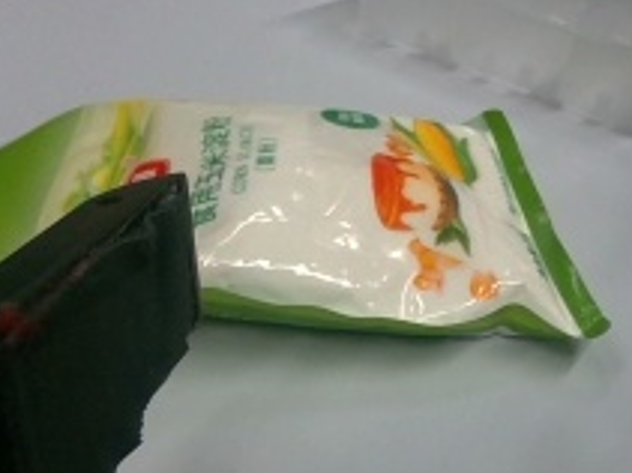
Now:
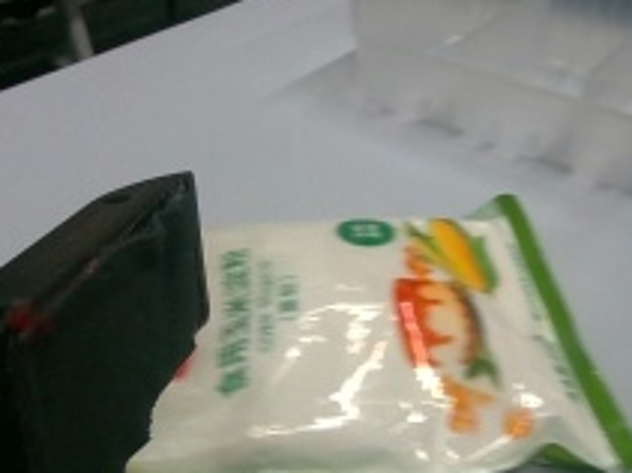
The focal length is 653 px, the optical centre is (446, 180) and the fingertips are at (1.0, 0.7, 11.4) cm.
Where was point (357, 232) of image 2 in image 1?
[342, 117]
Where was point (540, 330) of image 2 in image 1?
[516, 222]
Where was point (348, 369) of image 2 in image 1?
[319, 220]
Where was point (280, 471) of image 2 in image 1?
[240, 293]
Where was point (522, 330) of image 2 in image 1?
[497, 216]
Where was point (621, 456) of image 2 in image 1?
[585, 326]
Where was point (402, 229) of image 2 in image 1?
[388, 122]
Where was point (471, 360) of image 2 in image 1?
[442, 227]
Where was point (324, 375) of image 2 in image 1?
[295, 223]
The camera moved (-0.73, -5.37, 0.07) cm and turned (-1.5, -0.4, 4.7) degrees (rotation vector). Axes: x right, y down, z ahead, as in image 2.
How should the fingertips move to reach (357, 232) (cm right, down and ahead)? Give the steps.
Match in image 1: (342, 117)
Lens distortion: small
Without the rotation = (342, 117) rotated by (1.5, 0.4, -4.7) degrees = (341, 108)
Disparity in y = 108 - 232 = -124 px
Pixels from centre = 108 - 180 = -72 px
Depth = (focal length * move down - pixels from centre * move ahead) / disparity = (653 * (-5.37) - (-72) * 0.07) / (-124) = (-3506.61 - (-5.04)) / (-124) = -3501.57 / (-124) = 28.2 cm
Right of the camera = (x - centre x) * depth / focal length = (357 - 446) * 28.2 / 653 = -3.8 cm
Down from the camera = (y - centre y) * depth / focal length = (232 - 180) * 28.2 / 653 = 2.2 cm
From the fingertips = (right, down, depth) - fingertips = (-3.8, 2.2, 28.2) - (1.0, 0.7, 11.4) = (-4.8, 1.5, 16.8) cm
Between the fingers? no
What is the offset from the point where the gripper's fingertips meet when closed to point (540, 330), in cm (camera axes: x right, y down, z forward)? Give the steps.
Match in image 1: (516, 222)
Lens distortion: small
Without the rotation = (516, 222) rotated by (1.5, 0.4, -4.7) degrees = (523, 199)
Disparity in y = 199 - 330 = -131 px
Pixels from centre = 199 - 180 = 19 px
Depth = (focal length * move down - pixels from centre * move ahead) / disparity = (653 * (-5.37) - 19 * 0.07) / (-131) = (-3506.61 - 1.33) / (-131) = -3507.94 / (-131) = 26.8 cm
Right of the camera = (x - centre x) * depth / focal length = (540 - 446) * 26.8 / 653 = 3.9 cm
Down from the camera = (y - centre y) * depth / focal length = (330 - 180) * 26.8 / 653 = 6.2 cm
From the fingertips = (right, down, depth) - fingertips = (3.9, 6.2, 26.8) - (1.0, 0.7, 11.4) = (2.9, 5.5, 15.4) cm
Between the fingers? no
